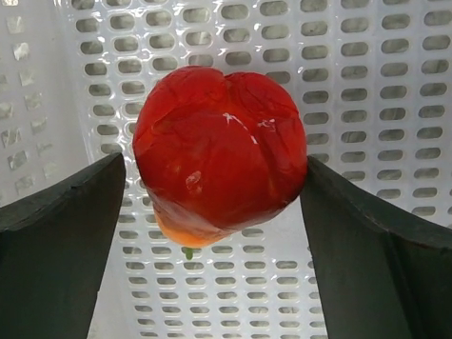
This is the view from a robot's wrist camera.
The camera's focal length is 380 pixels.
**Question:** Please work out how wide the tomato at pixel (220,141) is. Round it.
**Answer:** Roughly 6 cm

